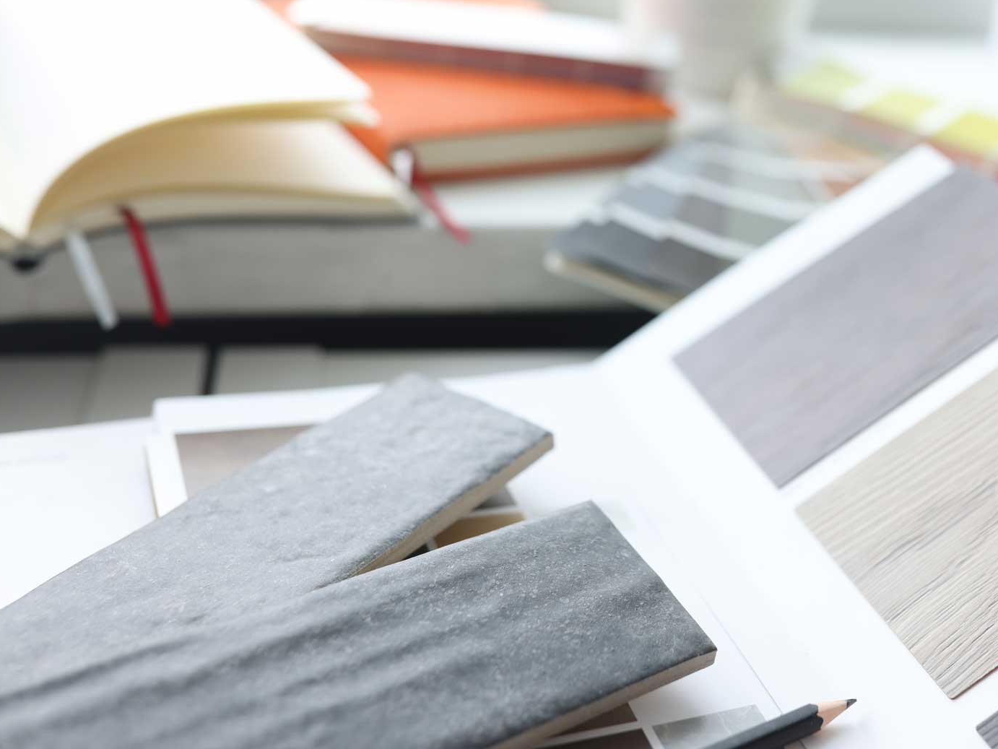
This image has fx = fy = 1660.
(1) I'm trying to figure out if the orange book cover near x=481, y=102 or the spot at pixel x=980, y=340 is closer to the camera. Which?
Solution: The spot at pixel x=980, y=340
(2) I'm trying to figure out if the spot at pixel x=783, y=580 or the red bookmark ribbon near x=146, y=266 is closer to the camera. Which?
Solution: The spot at pixel x=783, y=580
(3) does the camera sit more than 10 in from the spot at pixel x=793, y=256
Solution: Yes
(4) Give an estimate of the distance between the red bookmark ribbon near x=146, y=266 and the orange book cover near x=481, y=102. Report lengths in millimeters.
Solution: 147 mm
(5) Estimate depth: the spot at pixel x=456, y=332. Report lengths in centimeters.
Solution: 61.7 cm
